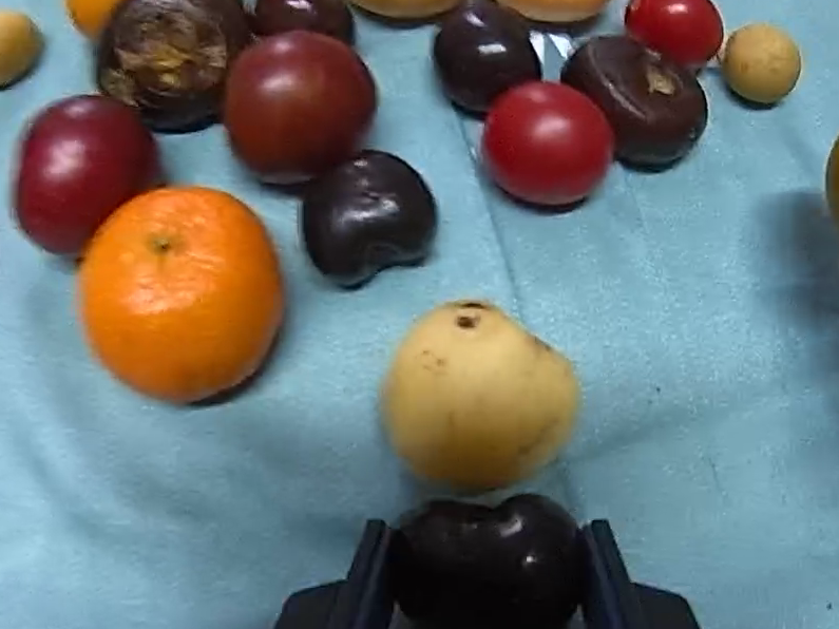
Operator: If this photo were flipped top-to-bottom, would the orange at <182, 293> be to the right or left of the dark plum at <491, 589>? Return JSON.
Robot: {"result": "left"}
Operator: A crop window is centered on the orange at <182, 293>. To re-center it on the pale yellow fruit at <480, 394>, which way should it slide, left or right? Return JSON.
Robot: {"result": "right"}
